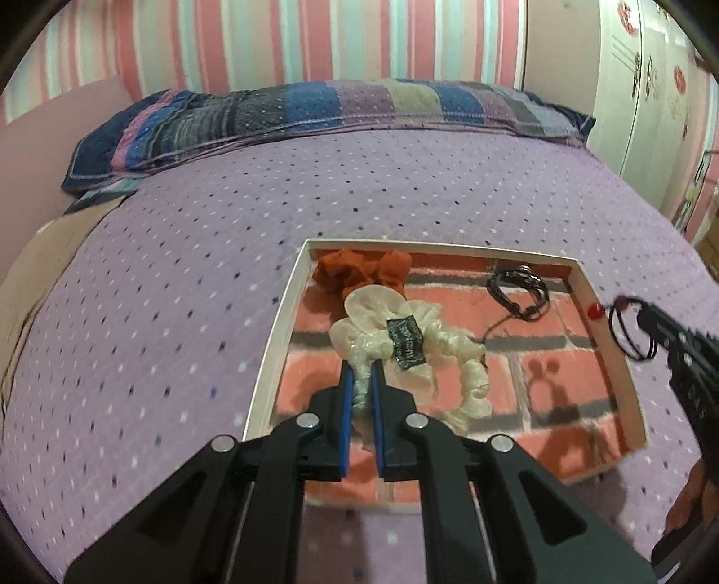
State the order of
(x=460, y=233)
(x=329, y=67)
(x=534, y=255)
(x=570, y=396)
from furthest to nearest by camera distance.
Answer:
(x=329, y=67) > (x=460, y=233) > (x=534, y=255) > (x=570, y=396)

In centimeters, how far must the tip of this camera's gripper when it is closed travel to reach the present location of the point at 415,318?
3.7

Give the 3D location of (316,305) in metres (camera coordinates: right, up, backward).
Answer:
(-0.042, -0.011, -0.269)

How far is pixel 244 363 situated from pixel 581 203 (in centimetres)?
68.8

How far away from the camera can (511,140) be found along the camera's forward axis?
2.404 feet

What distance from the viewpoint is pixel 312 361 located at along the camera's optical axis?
228 millimetres

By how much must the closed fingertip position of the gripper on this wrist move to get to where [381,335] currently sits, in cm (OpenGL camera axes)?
(1.1, 1.5, -0.3)

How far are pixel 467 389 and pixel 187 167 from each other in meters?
0.858

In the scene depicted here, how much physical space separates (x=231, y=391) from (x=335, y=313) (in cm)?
12.0

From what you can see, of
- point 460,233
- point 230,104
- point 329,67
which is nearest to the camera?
point 460,233

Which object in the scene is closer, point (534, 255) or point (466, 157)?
point (534, 255)

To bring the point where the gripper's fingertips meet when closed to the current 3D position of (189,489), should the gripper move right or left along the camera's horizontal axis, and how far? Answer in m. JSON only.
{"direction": "left", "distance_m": 0.041}

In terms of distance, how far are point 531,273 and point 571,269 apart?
0.072 meters

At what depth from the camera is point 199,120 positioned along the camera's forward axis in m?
0.662

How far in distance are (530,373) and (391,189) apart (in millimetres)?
344

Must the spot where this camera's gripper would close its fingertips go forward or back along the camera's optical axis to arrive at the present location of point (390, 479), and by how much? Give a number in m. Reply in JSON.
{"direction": "back", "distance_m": 0.068}

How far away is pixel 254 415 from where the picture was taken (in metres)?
0.167

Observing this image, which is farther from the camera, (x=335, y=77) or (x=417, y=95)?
(x=335, y=77)

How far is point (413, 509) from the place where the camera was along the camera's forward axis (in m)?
0.143

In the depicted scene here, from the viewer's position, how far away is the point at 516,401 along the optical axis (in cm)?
19.3

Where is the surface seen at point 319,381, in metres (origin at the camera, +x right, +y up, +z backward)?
(-0.032, -0.070, -0.215)

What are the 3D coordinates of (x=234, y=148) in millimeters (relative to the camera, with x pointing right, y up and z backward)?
(-372, 434, -681)

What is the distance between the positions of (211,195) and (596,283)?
0.684m

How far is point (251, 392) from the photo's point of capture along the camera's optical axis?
21.0cm

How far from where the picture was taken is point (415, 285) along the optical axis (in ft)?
0.931

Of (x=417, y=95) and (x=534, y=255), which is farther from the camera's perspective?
(x=417, y=95)

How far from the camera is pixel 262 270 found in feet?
1.027
